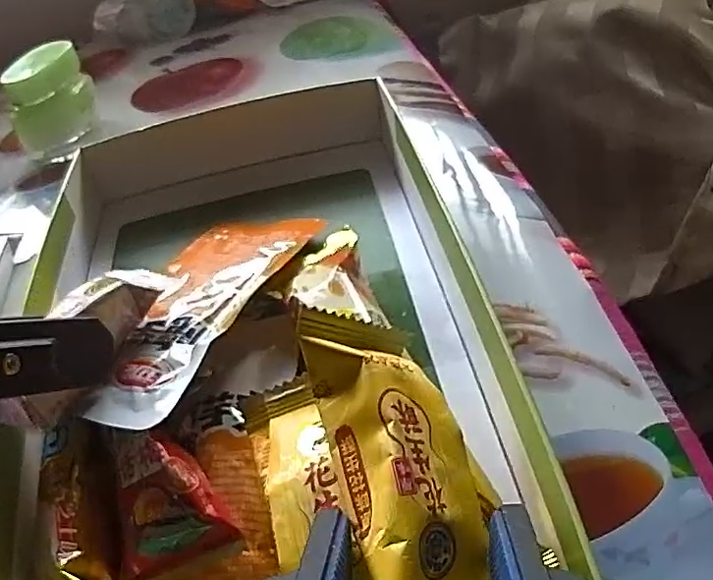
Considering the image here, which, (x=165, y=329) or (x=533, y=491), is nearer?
(x=533, y=491)

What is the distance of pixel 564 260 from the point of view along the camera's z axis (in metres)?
0.22

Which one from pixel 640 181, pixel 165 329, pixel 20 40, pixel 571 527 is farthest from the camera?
pixel 20 40

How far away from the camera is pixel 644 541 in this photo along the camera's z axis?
0.14m

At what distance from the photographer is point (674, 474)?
152 mm

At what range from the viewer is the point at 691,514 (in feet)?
0.47

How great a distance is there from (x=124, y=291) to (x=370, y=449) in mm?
105

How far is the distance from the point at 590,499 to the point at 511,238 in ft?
0.38

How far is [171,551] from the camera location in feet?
0.46

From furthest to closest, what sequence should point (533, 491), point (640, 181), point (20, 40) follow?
point (20, 40), point (640, 181), point (533, 491)

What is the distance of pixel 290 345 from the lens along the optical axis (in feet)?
0.64

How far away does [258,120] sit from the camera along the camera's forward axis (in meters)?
0.27

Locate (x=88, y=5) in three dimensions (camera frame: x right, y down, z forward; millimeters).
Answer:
(-292, -313, 558)

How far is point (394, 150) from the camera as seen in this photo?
263mm

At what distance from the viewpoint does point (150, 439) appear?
0.15m

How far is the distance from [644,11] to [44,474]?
1.869 feet

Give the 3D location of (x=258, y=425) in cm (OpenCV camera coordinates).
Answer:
(-2.7, 3.6, 16.0)

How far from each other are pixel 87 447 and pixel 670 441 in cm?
17.2

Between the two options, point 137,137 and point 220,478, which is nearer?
point 220,478

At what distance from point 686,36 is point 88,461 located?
557 millimetres

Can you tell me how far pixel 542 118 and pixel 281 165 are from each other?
0.36m

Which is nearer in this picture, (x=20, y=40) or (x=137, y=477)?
(x=137, y=477)

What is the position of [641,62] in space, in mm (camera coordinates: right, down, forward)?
(256, -219, 488)
